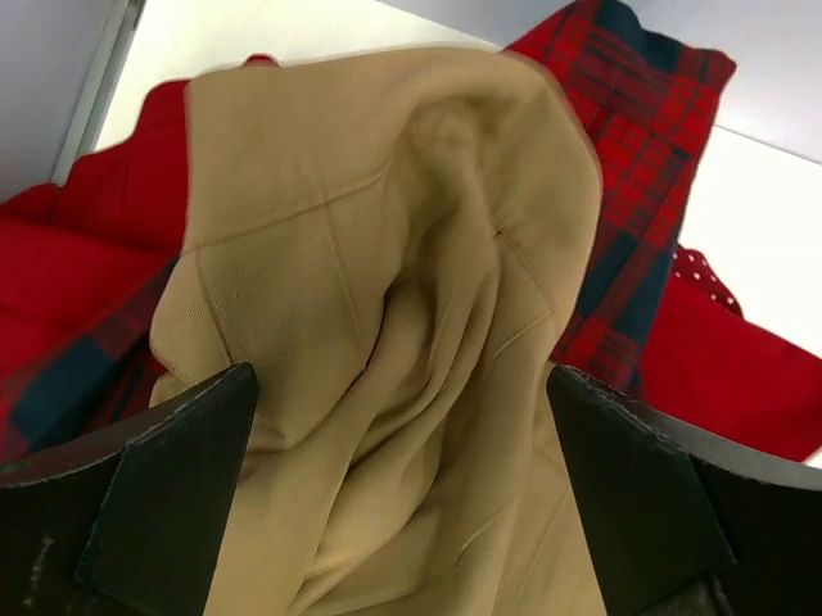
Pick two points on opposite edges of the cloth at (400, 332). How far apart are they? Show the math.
Physical span ≈ 12.6 cm
Edges: (152, 335), (560, 331)
Span in the image = √((560 - 152)² + (335 - 331)²) = 408 px
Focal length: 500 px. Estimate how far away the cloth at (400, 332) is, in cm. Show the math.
Depth = focal length × physical span / span in the image = 500 × 12.6 / 408 = 15.4 cm
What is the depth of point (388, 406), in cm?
16.6
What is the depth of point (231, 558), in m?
0.146
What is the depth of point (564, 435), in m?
0.140
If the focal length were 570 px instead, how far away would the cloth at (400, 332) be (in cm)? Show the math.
Depth = focal length × physical span / span in the image = 570 × 12.6 / 408 = 17.6 cm
